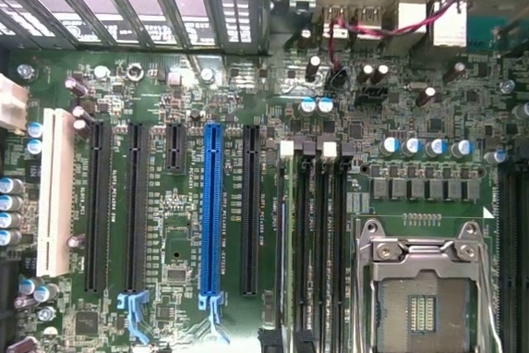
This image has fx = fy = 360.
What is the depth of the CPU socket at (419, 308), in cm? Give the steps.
Physical size ≈ 7.7 cm
Edge pixels: (355, 307), (494, 311)
Size in the image = sqrt((494 - 355)^2 + (311 - 307)^2) = 139 px
Depth = focal length * physical size / size in the image = 360 * 7.7 / 139 = 19.9 cm
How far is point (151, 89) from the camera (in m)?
0.202
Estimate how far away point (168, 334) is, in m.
0.197
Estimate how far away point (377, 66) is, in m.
0.205
